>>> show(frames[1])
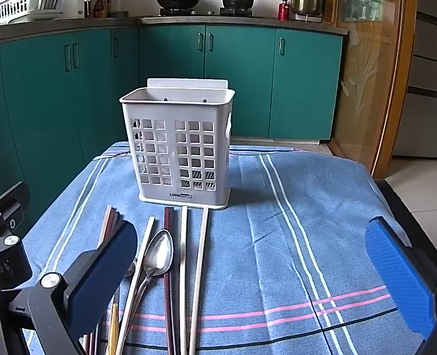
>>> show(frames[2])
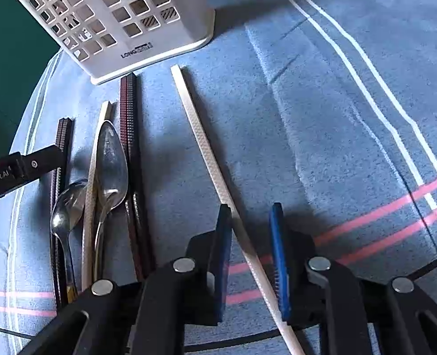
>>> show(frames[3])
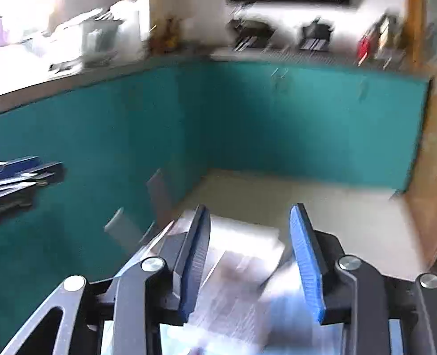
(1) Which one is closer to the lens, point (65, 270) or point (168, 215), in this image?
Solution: Point (65, 270)
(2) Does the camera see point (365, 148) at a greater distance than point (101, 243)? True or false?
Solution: True
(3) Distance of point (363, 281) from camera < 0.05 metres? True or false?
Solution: False
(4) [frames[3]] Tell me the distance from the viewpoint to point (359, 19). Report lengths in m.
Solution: 1.5 metres
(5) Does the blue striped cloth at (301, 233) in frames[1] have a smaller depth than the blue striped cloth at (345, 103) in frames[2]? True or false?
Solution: False
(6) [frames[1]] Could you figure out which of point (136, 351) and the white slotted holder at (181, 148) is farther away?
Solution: The white slotted holder at (181, 148)
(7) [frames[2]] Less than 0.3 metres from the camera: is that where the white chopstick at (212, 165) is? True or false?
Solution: True
